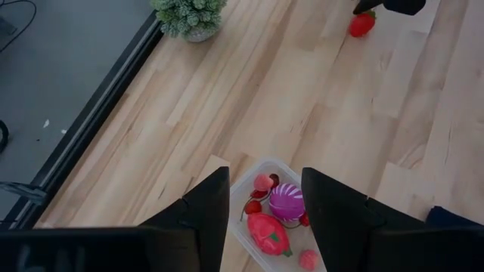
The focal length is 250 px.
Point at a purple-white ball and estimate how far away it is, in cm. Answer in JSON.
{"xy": [286, 204], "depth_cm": 34.8}
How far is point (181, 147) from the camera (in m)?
0.461
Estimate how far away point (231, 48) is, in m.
0.527
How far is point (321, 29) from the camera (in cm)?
50.6
